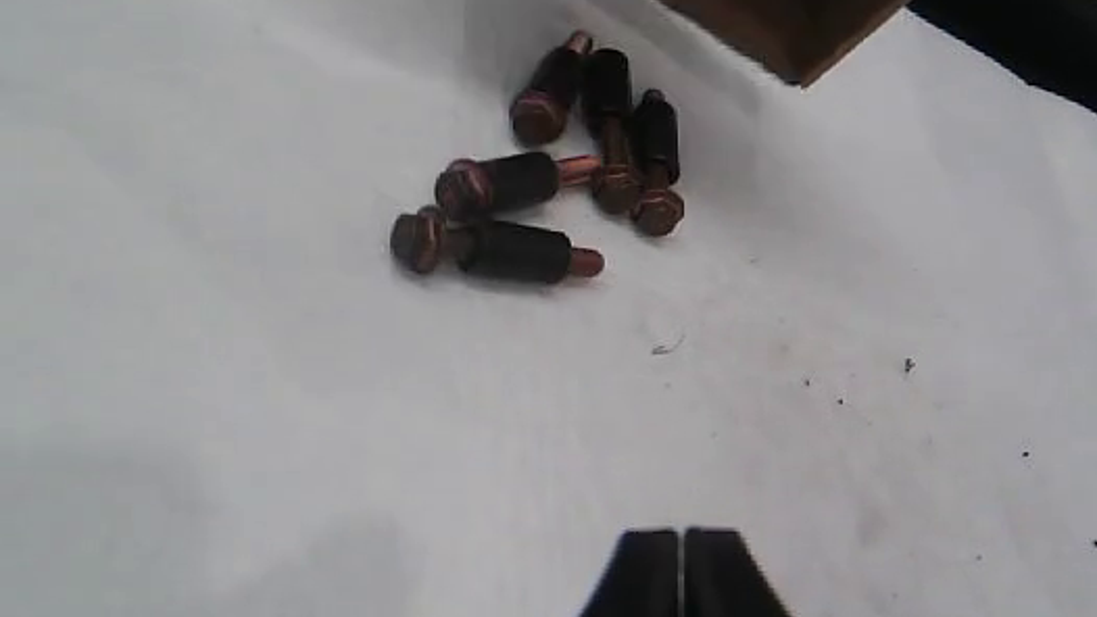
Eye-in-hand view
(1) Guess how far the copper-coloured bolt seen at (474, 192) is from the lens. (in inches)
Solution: About 12.3 in from the camera.
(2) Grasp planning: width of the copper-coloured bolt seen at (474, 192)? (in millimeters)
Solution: Somewhere near 17 mm.
